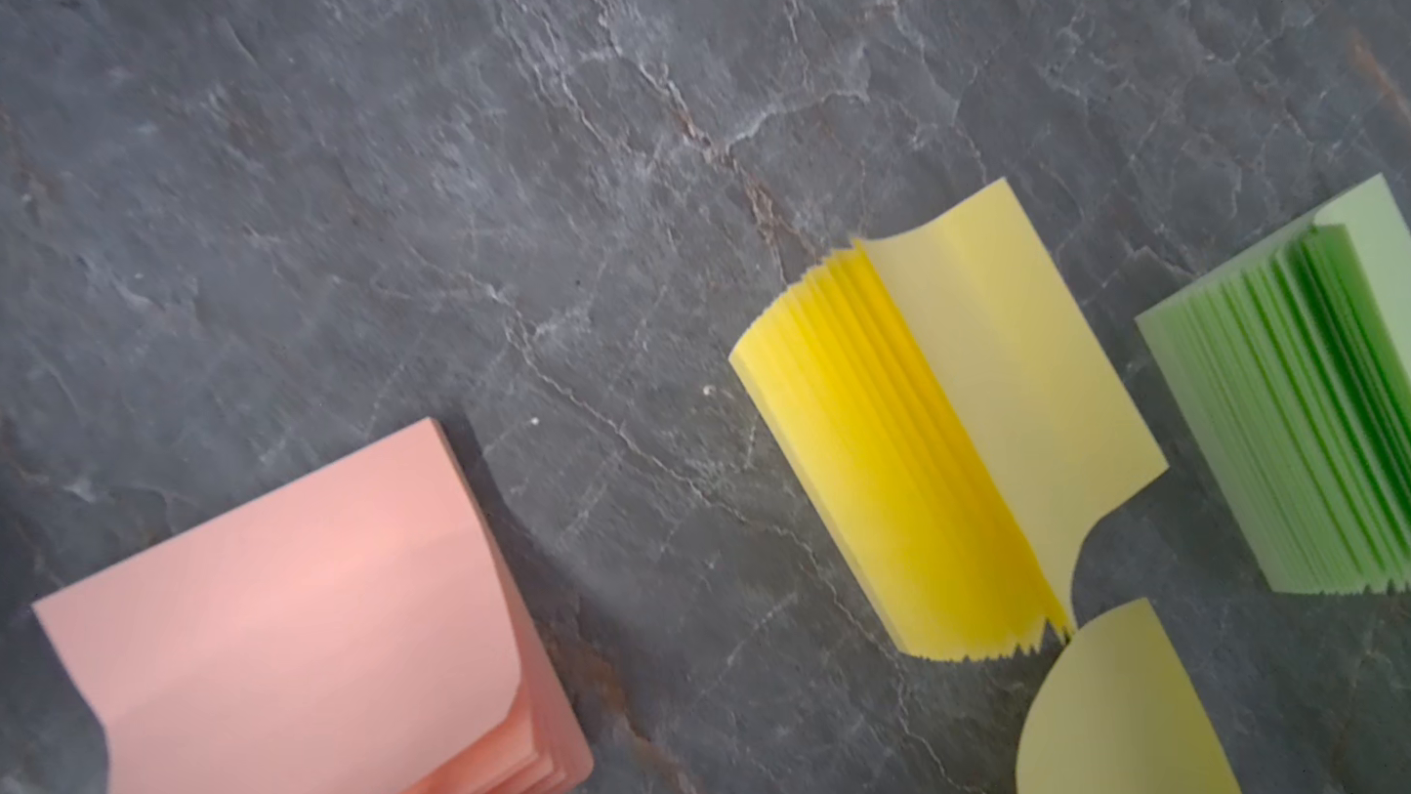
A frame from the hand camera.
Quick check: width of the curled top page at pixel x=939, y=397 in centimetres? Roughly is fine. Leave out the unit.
8
